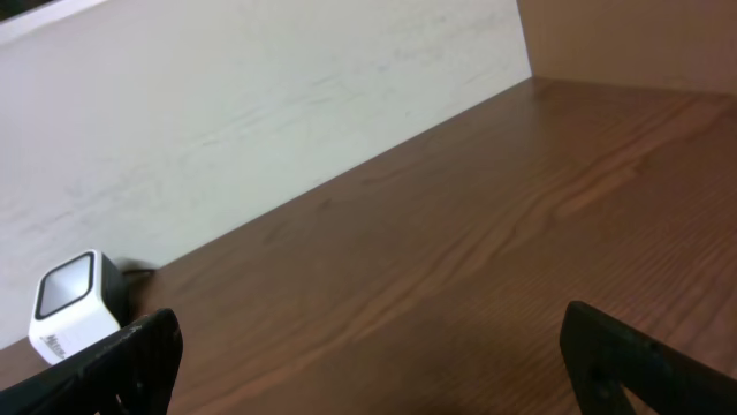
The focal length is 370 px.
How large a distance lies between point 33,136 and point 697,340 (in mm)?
699

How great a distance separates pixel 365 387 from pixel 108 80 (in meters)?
0.491

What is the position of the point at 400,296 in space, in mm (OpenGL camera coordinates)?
(32, -83, -340)

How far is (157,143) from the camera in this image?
0.522 m

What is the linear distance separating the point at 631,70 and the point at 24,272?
89.1cm

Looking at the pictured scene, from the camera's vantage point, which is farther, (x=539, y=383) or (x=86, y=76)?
(x=86, y=76)

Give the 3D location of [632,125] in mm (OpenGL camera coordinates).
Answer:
(308, 93, -426)

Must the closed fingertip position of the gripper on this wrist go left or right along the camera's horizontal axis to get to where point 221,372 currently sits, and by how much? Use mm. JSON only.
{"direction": "left", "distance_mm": 133}

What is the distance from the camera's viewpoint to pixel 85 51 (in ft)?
1.521

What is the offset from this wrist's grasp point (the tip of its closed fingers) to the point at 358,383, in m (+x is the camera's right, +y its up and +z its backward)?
(-0.005, -0.099, -0.186)

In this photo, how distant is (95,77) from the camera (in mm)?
475

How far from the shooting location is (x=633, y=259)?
0.919 ft

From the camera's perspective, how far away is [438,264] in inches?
14.03

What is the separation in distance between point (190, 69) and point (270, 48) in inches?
4.34

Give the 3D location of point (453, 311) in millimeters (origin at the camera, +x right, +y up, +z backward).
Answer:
(71, -86, -303)

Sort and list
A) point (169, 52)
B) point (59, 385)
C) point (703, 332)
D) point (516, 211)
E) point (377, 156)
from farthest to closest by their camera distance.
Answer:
point (377, 156) > point (169, 52) > point (516, 211) > point (703, 332) > point (59, 385)

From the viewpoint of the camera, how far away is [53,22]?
447mm

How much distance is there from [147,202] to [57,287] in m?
0.152

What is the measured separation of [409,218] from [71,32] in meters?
0.470

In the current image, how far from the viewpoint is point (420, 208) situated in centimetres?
44.8

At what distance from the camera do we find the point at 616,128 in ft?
1.418

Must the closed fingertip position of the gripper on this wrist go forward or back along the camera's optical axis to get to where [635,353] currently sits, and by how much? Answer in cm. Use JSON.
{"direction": "back", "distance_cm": 2.3}

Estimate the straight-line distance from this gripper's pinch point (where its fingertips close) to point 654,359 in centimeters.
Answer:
6.0

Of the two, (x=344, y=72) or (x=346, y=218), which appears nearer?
(x=346, y=218)

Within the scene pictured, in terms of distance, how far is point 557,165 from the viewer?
41.6 cm

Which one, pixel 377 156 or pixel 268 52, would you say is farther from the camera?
pixel 377 156

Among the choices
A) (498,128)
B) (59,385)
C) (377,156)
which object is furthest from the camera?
(377,156)
